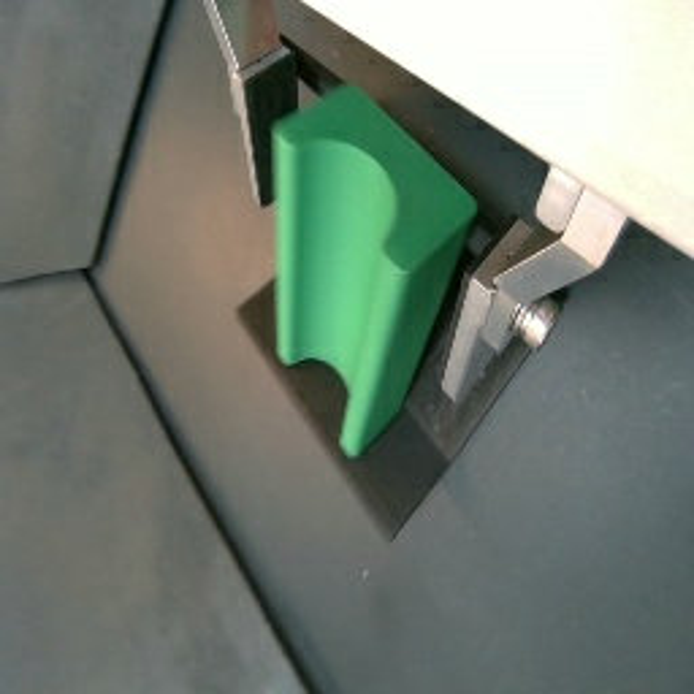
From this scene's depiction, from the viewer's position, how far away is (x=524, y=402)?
0.19 metres

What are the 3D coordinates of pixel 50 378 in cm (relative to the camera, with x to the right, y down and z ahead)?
(-23.0, 1.9, 33.4)

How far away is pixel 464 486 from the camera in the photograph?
207 mm

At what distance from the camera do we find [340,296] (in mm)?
181

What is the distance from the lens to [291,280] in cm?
17.5

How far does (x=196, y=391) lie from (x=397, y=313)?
219mm

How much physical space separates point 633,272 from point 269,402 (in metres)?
0.20

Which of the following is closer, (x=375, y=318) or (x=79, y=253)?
(x=375, y=318)

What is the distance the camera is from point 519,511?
19.4 cm

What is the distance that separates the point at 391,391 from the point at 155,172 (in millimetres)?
237

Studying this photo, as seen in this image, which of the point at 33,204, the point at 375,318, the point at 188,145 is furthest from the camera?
the point at 33,204

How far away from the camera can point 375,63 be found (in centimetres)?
21.5

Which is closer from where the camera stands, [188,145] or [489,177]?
[489,177]

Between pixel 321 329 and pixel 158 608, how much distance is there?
189mm

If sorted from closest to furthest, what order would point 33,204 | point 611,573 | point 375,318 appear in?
point 375,318 < point 611,573 < point 33,204

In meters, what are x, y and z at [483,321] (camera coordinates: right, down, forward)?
(0.039, -0.005, 0.113)

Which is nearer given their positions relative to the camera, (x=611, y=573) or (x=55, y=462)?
(x=611, y=573)

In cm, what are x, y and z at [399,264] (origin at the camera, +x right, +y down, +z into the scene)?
(1.7, -1.7, 11.6)

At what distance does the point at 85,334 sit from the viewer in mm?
348

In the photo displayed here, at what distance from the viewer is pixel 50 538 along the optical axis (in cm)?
29.0

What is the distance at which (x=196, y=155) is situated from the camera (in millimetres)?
289

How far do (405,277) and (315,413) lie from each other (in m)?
0.10

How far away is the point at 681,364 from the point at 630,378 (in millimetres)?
17
